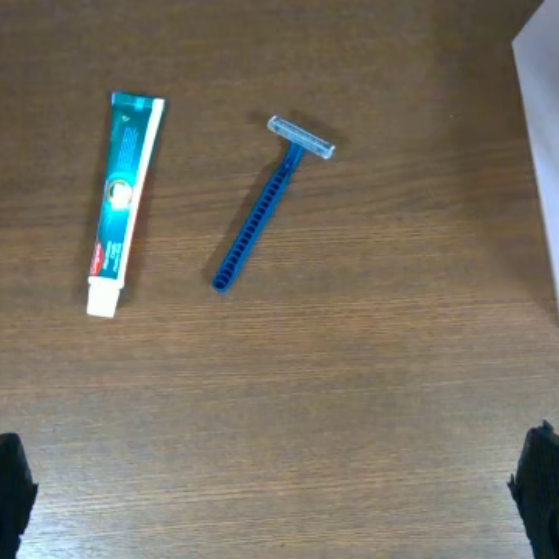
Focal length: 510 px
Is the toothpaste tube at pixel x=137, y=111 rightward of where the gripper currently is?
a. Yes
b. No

b.

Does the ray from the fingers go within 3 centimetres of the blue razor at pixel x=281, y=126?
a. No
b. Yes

b.

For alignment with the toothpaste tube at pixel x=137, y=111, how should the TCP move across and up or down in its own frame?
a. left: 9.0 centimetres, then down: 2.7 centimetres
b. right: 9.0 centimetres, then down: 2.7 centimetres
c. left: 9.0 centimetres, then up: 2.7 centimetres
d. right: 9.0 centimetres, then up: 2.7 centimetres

c.

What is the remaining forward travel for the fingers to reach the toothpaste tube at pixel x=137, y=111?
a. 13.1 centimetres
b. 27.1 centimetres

b.

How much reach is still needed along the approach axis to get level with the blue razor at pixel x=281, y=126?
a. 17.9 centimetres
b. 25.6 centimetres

b.

